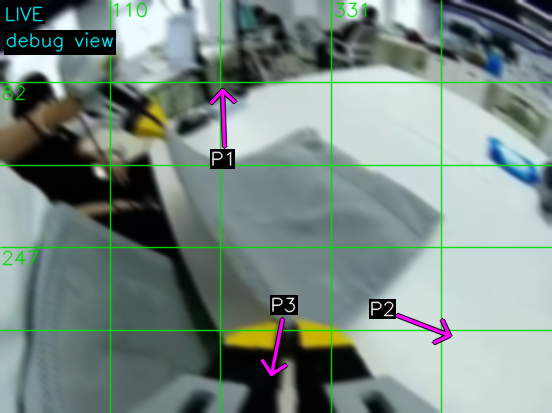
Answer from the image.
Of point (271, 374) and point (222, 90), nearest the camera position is point (271, 374).
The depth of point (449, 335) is 189 mm.
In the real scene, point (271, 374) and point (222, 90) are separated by 2964 mm, point to point.
